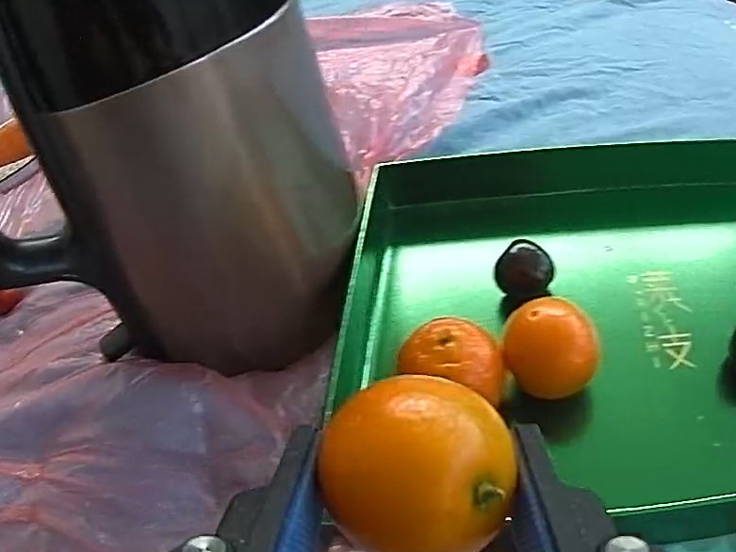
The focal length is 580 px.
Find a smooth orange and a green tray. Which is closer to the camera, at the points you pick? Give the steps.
Smooth orange: at (417, 472), depth ≈ 9.4 cm
Green tray: at (674, 242), depth ≈ 29.4 cm
Comparison: 9.4 < 29.4
Closer: smooth orange
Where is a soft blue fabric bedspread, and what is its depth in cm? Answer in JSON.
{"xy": [643, 59], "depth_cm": 47.2}
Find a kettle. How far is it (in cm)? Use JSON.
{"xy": [139, 17], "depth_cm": 17.0}
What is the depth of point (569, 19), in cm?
57.3
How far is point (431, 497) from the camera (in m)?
0.09
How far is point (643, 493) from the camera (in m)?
0.20
